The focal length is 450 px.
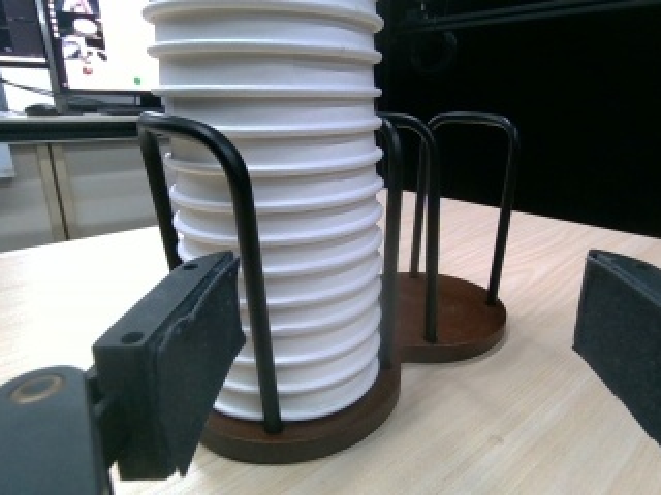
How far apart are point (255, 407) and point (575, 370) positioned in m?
0.168

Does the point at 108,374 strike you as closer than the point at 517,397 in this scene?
Yes

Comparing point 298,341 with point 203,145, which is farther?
point 298,341

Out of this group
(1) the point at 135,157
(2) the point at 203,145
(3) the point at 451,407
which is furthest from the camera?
(1) the point at 135,157

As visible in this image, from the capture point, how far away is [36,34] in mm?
1500

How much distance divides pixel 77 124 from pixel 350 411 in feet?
4.085

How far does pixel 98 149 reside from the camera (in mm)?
1387

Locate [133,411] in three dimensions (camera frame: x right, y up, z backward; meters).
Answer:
(-0.029, -0.024, -0.068)

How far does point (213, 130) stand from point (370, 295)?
9.2 centimetres

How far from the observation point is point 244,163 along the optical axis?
137 mm

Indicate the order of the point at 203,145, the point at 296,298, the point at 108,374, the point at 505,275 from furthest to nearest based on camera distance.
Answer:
the point at 505,275 → the point at 296,298 → the point at 203,145 → the point at 108,374

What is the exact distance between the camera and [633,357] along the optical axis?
8.0cm

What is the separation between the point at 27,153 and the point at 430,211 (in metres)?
1.393

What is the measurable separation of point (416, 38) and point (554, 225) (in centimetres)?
103.0

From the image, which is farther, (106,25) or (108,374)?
(106,25)

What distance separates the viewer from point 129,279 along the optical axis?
0.374 m

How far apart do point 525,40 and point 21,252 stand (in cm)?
105.4

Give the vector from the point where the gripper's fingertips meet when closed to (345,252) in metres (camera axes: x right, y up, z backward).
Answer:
(-0.013, 0.005, -0.059)

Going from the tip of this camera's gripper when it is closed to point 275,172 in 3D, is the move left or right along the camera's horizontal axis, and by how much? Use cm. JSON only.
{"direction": "left", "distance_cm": 3.7}

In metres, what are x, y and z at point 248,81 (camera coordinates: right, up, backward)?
(-0.026, 0.053, -0.143)

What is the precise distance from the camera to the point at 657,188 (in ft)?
2.650

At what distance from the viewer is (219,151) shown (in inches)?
5.32

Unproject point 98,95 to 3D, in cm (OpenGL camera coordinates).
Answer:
(-80.6, 53.0, -160.8)

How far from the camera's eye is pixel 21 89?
5.075 ft

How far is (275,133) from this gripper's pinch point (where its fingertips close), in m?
0.066

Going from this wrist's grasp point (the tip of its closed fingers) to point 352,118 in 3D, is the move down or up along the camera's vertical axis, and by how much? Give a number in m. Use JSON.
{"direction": "up", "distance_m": 0.052}

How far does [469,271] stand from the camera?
37.2 centimetres
